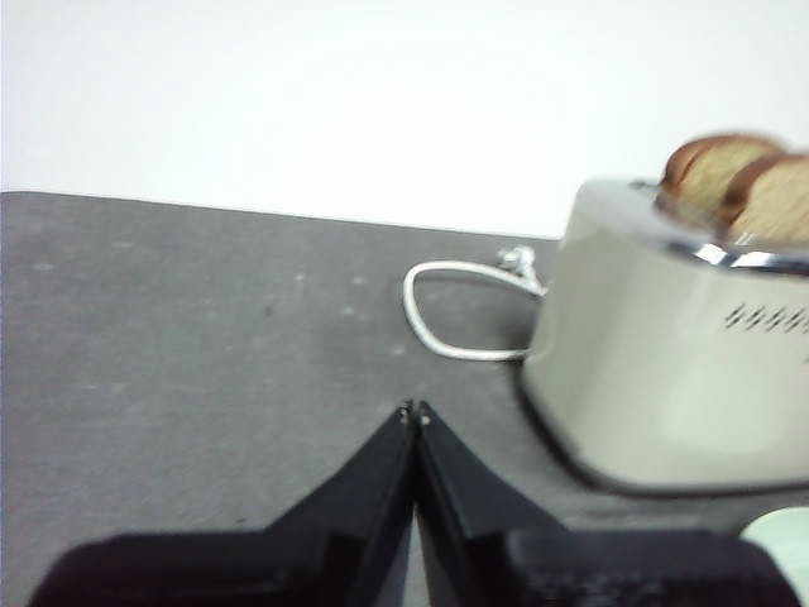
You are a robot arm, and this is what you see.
Question: Pulling the toaster toward the side edge of the photo it's farthest from: right or left? Answer in JSON.
Answer: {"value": "left"}

Question: Suppose a half-photo thumbnail must exclude the toaster. Which half, left or right, should it show? Answer in JSON.
Answer: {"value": "left"}

